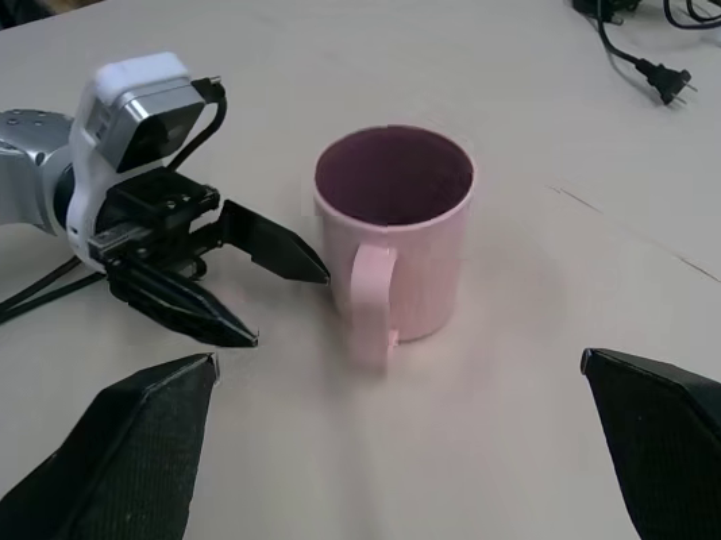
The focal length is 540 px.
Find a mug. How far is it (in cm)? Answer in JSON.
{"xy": [394, 185], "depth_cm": 30.0}
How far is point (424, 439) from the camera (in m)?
0.280
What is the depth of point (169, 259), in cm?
27.6
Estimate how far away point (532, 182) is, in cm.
39.8
